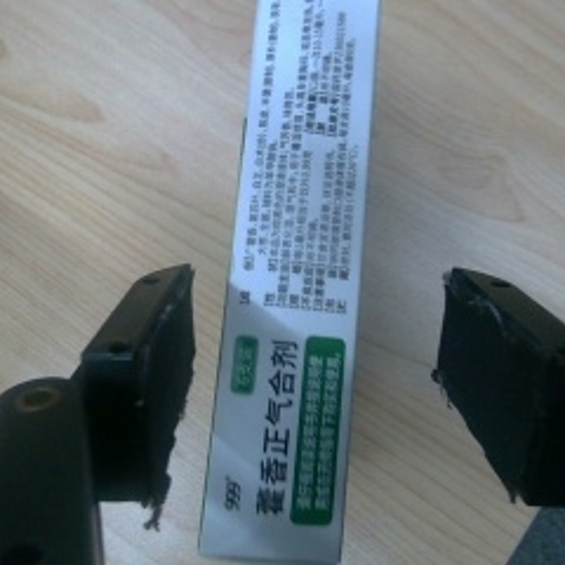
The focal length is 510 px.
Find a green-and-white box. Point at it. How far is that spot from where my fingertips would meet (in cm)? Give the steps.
Where the fingertips would meet: pixel (307, 321), depth ≈ 11.2 cm
Green-and-white box: pixel (300, 307), depth ≈ 10.3 cm
Ahead = object depth - fingertip depth = 10.3 - 11.2 = -0.9 cm
Right of the fingertips ≈ -0.2 cm
Down from the fingertips ≈ -0.4 cm
Straight-line distance = √(ahead² + right² + down²) = √((-0.9)² + (-0.2)² + (-0.4)²) = 1.0 cm
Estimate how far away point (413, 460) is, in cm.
19.0
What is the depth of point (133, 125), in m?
0.205
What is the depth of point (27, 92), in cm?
20.6
